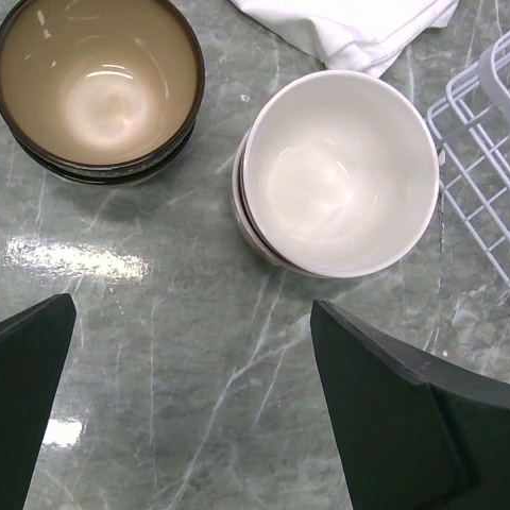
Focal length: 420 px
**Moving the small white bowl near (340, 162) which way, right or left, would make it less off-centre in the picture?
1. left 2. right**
1. left

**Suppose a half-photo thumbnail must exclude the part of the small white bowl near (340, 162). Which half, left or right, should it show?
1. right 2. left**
2. left

